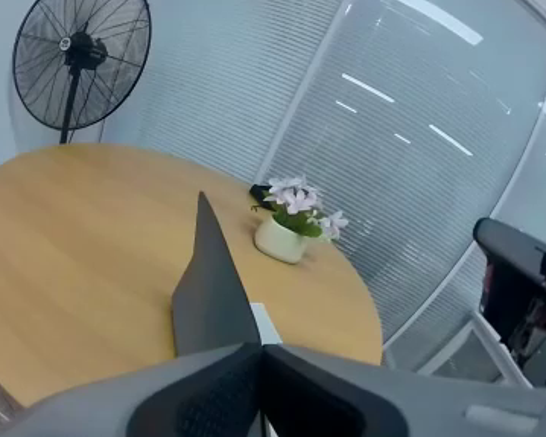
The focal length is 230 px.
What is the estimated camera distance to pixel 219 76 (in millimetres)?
1023

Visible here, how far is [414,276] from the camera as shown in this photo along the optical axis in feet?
3.56

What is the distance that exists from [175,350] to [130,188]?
432 millimetres

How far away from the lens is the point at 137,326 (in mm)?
223

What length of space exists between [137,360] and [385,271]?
1.18 m

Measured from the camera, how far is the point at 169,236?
1.343 feet

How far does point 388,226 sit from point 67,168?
1234mm

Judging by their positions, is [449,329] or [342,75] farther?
[449,329]

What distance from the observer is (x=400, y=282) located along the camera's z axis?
1109 millimetres

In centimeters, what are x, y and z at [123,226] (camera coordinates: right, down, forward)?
(-27.0, 1.1, 36.8)

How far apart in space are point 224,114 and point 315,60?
1.634 feet

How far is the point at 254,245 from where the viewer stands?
545 millimetres

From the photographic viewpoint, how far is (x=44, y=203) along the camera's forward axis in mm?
298

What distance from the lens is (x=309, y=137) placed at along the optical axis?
1030 mm

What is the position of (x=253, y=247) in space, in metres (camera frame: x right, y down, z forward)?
(-0.047, 0.068, 0.536)

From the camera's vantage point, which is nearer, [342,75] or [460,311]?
[342,75]

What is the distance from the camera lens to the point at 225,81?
1025 mm

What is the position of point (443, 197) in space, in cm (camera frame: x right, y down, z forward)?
(81.6, -11.0, 97.1)

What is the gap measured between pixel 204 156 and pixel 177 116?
0.27 m

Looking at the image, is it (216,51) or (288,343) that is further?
(216,51)

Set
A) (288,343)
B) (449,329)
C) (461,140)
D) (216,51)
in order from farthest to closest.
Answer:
(449,329) → (216,51) → (461,140) → (288,343)

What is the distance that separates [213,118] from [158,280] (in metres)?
0.99

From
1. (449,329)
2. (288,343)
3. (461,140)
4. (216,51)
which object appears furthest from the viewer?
(449,329)
